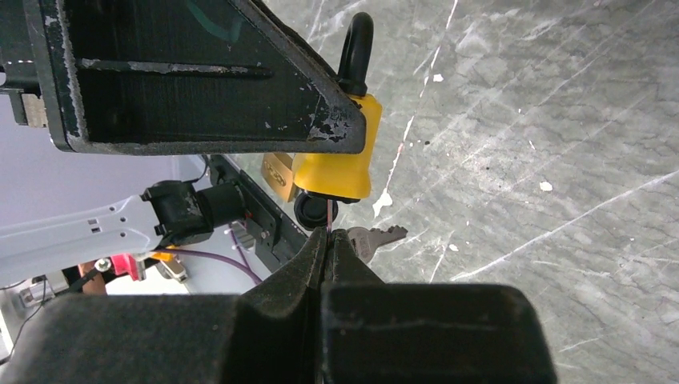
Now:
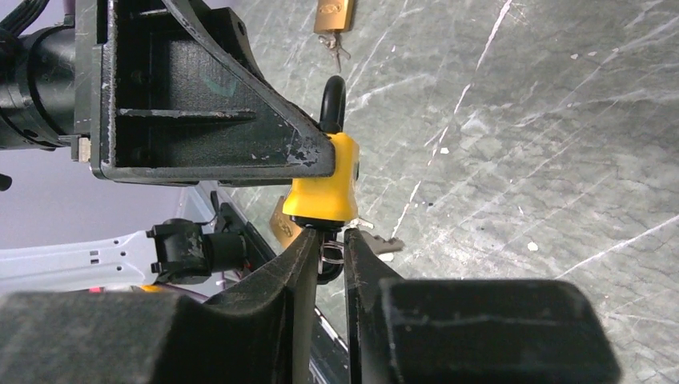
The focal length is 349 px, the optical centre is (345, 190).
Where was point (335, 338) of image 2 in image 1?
hidden
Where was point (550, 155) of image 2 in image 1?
[569, 75]
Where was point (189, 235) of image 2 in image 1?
[184, 195]
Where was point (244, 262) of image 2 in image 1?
[245, 211]
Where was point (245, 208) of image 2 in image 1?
[235, 156]
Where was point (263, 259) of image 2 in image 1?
[264, 209]
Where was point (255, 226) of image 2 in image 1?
[249, 174]
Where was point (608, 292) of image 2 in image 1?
[635, 234]
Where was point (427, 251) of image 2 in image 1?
[427, 195]
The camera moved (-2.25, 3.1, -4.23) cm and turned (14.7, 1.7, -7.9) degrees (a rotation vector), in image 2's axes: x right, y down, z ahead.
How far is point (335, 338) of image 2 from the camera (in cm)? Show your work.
Same point in image 1: hidden, so can't triangulate
Estimated depth ~ 42.7 cm
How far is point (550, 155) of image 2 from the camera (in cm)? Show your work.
Same point in image 1: (569, 75)
Lens distortion: small
Corrected for the turn = (569, 75) rotated by (-14.7, -1.7, 7.9) degrees = (553, 198)
Parallax in y = 198 - 155 = 43 px
Pixels from centre = 198 - 190 = 8 px
Depth = (focal length * move down - pixels from centre * move ahead) / parallax = (349 * 3.1 - 8 * (-4.23)) / 43 = (1081.9 - (-33.84)) / 43 = 1115.74 / 43 = 25.9 cm
